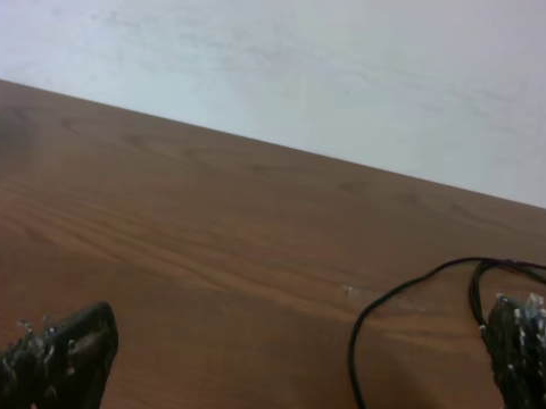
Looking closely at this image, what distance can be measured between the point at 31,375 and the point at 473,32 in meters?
0.588

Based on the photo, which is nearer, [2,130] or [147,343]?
[147,343]

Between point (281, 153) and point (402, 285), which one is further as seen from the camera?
point (281, 153)

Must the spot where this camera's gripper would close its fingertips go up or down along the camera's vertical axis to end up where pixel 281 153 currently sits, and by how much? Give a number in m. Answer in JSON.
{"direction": "up", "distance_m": 0.116}

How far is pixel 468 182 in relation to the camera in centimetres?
58.5

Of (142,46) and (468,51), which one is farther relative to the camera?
(142,46)

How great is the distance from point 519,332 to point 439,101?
532 mm

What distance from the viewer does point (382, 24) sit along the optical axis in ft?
1.668

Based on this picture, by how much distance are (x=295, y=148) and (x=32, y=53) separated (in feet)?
1.613

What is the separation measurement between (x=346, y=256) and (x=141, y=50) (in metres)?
0.479

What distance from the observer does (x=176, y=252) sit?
0.366 metres

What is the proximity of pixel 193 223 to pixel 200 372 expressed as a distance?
0.591 ft

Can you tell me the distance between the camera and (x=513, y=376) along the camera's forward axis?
3.19 inches

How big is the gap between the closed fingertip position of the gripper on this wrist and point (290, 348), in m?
0.210

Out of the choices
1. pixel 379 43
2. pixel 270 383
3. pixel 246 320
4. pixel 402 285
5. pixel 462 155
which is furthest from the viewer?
pixel 462 155

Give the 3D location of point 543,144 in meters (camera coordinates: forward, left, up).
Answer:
(0.529, -0.408, 0.090)

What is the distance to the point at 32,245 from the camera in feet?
1.145

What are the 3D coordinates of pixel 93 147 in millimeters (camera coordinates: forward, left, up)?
(530, 250, 81)

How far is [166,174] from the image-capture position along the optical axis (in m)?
0.493

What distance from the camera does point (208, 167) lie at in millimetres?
524

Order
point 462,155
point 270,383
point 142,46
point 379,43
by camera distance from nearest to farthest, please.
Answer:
point 270,383 < point 379,43 < point 462,155 < point 142,46

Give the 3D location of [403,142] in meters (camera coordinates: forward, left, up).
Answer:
(0.581, -0.210, 0.100)

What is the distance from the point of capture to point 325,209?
0.470 meters

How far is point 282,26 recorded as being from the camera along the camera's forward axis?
21.40 inches

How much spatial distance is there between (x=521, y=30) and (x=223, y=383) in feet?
1.819

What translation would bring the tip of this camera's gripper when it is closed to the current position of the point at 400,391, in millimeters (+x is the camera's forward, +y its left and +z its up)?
(173, -90, -105)

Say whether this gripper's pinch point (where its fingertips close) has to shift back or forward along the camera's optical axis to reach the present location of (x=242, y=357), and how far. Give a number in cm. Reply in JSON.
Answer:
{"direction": "forward", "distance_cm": 18.3}
